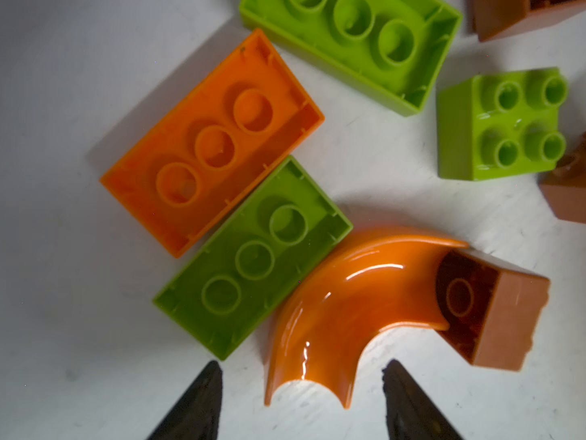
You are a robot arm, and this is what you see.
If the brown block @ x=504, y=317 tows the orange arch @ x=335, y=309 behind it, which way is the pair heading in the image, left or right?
right
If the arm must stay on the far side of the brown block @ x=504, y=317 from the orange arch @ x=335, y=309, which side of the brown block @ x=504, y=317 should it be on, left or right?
right
